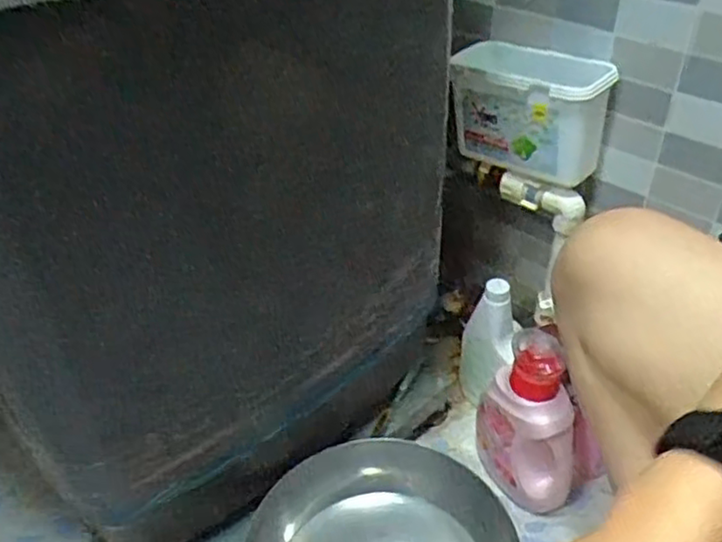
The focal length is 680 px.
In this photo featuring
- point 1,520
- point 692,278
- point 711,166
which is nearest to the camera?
point 692,278

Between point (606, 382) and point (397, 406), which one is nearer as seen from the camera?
point (606, 382)

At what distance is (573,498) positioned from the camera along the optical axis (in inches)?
32.69

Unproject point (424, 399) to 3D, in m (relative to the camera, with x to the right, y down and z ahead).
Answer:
(0.084, 0.171, 0.895)

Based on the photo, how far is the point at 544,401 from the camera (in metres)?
0.728

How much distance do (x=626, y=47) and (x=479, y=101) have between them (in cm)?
16.0

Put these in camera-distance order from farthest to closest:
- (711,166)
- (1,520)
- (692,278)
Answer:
(1,520)
(711,166)
(692,278)

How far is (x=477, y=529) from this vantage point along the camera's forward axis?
28.92 inches

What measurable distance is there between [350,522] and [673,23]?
61.1 centimetres

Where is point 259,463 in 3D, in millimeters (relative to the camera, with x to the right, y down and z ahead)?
(-109, 206, 721)

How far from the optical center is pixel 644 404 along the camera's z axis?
0.520 metres

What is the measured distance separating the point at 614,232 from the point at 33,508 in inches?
31.11

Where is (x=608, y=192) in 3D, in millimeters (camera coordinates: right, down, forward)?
(287, -90, 781)

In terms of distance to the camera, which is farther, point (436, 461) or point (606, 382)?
point (436, 461)

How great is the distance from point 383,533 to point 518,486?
0.574 feet

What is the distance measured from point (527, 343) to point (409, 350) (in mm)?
181

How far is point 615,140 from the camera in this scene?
755mm

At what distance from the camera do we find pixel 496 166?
0.803 metres

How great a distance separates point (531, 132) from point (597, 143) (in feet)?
0.241

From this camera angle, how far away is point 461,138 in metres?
0.817

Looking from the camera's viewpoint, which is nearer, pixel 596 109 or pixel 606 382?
pixel 606 382

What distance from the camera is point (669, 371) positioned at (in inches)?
20.02

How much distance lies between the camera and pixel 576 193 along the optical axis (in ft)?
2.513
